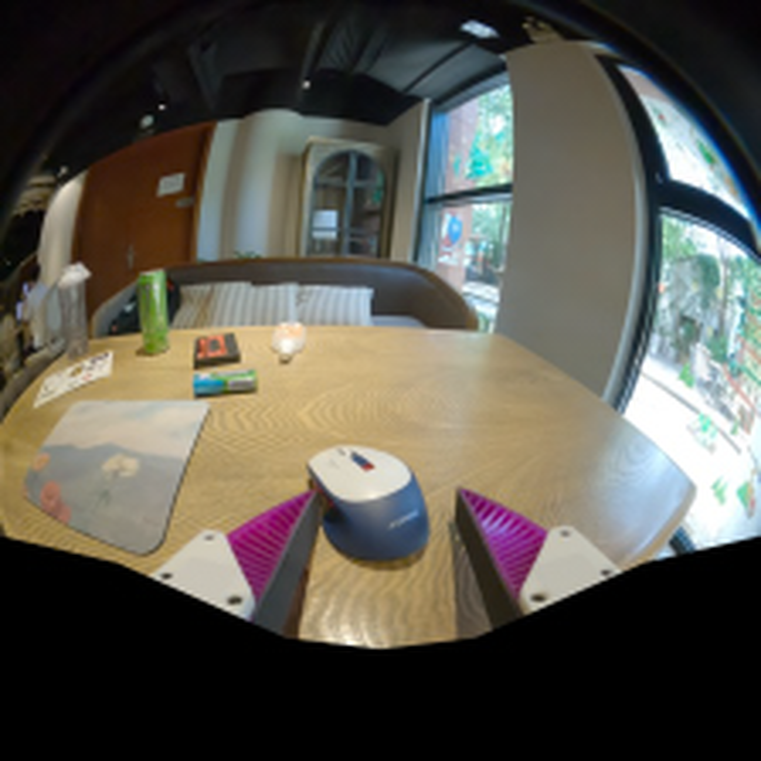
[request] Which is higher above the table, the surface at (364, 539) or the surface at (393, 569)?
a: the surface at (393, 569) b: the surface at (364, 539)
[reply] b: the surface at (364, 539)
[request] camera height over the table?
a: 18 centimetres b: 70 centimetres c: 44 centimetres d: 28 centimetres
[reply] a: 18 centimetres
